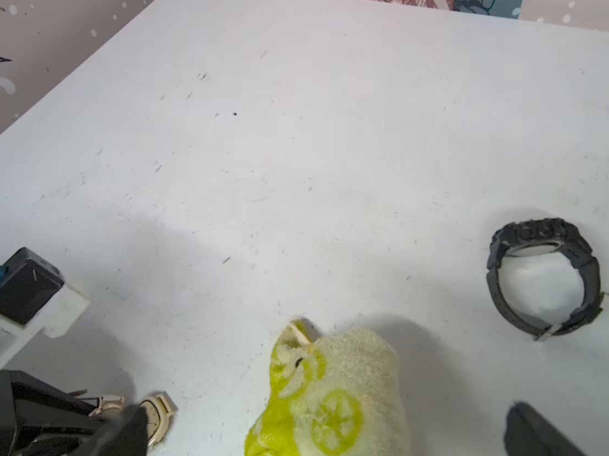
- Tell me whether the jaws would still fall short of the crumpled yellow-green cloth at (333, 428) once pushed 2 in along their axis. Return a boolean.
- True
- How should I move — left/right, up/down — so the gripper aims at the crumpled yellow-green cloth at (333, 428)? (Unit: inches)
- 0 in right / 4 in down.
